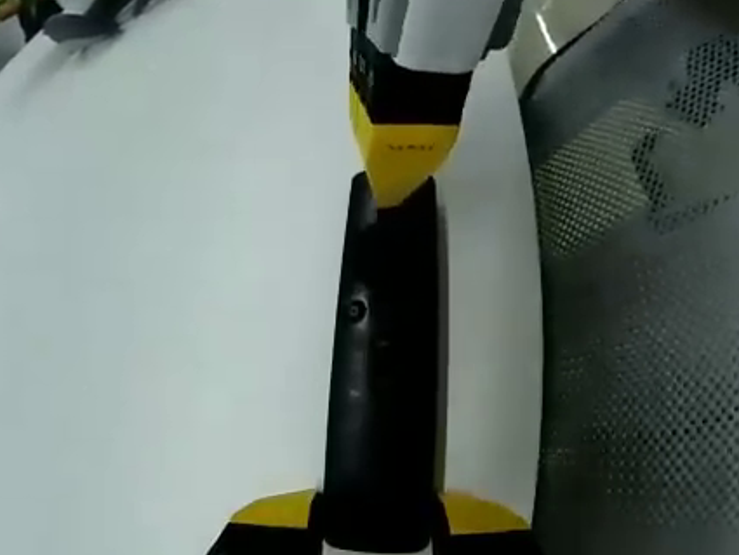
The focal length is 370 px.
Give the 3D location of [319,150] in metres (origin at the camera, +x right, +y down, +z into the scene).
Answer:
(-0.027, -0.067, 0.185)

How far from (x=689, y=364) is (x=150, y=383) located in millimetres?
218

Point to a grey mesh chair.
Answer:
(727, 333)

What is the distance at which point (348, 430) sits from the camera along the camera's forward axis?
113mm

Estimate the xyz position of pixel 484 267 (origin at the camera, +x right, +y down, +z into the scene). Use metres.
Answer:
(0.050, -0.005, 0.155)

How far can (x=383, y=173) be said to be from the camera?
0.374ft

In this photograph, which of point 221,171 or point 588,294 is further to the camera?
point 221,171

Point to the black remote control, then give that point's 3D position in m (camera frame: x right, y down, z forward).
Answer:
[383, 367], at (0.005, 0.030, 0.121)

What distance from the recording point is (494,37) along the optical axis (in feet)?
0.26

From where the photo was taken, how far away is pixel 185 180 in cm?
18.3

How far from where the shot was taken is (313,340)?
0.474ft

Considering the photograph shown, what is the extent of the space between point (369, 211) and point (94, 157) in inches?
8.59

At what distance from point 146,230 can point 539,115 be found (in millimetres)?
232

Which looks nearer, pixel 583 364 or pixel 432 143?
pixel 432 143

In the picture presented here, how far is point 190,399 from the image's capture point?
136 millimetres

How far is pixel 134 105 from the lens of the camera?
0.22 m

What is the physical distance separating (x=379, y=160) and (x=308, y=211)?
6.9cm

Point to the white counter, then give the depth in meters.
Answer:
[120,315], 0.152 meters

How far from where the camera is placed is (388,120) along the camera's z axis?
0.10 metres

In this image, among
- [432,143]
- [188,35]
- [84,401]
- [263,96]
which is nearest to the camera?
[432,143]
